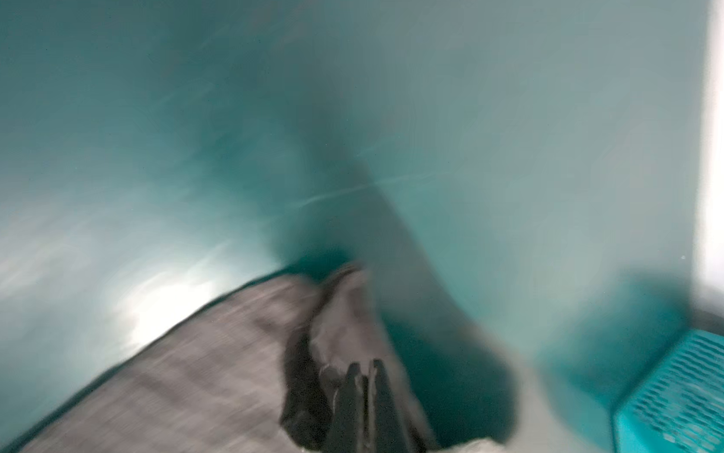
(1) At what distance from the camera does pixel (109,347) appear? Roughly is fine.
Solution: 0.12 m.
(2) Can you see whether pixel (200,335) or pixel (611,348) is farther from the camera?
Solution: Pixel (611,348).
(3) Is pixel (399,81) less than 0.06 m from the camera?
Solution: Nope.
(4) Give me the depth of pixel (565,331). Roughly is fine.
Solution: 0.29 m.
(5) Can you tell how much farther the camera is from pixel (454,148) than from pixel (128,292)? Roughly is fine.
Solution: 0.04 m.
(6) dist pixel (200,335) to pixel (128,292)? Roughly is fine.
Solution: 0.03 m.
